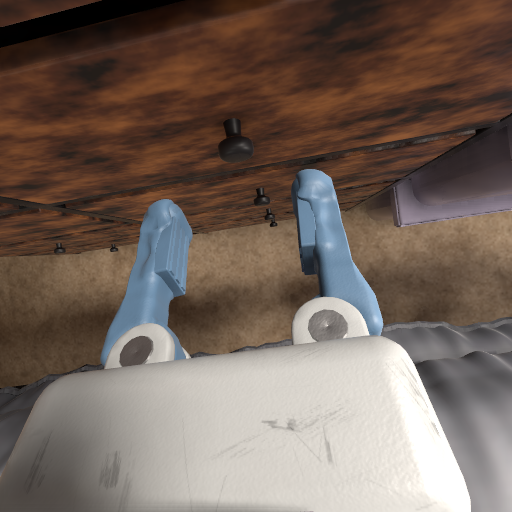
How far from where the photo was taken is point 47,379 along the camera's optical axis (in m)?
0.59

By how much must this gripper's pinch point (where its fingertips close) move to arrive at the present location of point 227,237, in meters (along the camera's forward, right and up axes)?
(0.878, -0.097, 0.047)

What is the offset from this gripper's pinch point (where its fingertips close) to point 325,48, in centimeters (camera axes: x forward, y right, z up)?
(0.5, 4.0, 7.5)

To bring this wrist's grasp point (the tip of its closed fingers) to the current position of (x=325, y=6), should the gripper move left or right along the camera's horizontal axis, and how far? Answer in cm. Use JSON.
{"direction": "right", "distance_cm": 3.4}

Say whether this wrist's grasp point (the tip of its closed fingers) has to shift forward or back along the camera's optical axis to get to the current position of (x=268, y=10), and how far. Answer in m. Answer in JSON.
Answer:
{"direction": "back", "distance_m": 0.019}

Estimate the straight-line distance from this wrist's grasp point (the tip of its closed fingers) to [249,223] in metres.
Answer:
0.73

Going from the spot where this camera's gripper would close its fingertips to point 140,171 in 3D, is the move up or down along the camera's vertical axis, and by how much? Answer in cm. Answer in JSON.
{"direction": "up", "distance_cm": 5.6}

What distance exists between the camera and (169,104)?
0.498 feet

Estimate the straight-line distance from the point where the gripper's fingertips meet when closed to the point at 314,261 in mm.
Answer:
47

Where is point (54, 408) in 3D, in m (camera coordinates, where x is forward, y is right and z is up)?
(0.050, -0.037, -0.028)

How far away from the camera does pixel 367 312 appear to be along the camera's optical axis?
68mm

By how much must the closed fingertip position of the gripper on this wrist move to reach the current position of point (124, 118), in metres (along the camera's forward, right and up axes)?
(0.038, -0.069, 0.059)

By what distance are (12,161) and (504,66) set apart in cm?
32.7

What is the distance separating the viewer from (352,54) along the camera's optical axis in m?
0.13

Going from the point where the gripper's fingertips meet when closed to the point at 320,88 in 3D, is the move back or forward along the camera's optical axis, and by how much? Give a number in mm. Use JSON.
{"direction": "forward", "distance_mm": 37}

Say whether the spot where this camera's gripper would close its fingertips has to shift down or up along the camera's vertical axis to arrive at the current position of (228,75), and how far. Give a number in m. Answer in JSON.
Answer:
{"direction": "up", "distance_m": 0.068}

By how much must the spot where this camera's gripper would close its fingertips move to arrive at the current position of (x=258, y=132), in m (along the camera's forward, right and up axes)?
(0.084, 0.010, 0.072)

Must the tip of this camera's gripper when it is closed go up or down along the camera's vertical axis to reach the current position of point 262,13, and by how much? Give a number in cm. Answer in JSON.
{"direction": "up", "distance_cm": 7.0}

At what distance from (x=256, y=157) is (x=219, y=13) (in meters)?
0.16

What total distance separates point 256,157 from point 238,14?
15.7cm
